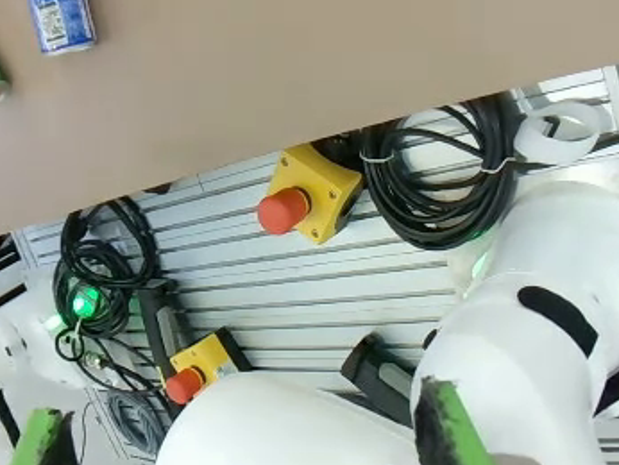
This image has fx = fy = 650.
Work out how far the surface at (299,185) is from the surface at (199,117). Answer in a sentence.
As the crow flies, the surface at (299,185) to the surface at (199,117) is 11.7 centimeters.
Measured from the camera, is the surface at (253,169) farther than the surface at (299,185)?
Yep.
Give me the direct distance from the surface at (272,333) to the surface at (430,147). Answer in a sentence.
The real-world distance between the surface at (272,333) and the surface at (430,147) is approximately 35.1 centimeters.
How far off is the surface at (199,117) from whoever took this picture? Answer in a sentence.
In camera coordinates, the surface at (199,117) has a depth of 54.0 centimeters.
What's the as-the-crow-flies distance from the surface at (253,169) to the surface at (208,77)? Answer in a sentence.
The surface at (208,77) lies at a distance from the surface at (253,169) of about 20.5 centimeters.
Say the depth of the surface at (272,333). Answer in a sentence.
The estimated depth of the surface at (272,333) from the camera is 80.5 centimeters.
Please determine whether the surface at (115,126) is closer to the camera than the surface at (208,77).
Nope.
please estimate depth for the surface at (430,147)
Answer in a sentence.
The depth of the surface at (430,147) is 56.0 centimeters.
